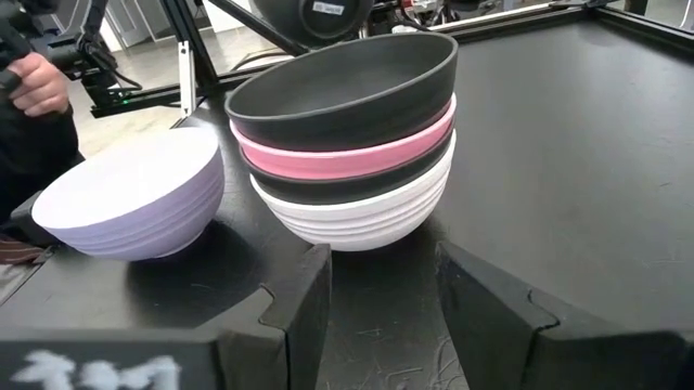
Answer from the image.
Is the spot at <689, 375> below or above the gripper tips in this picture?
below
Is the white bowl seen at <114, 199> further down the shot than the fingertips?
no
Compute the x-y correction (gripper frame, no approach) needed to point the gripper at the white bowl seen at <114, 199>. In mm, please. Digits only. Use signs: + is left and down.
[238, 65]
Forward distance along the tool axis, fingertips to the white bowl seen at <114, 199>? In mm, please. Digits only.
217
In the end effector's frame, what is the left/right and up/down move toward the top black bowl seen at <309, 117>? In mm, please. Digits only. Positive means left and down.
[29, -32]
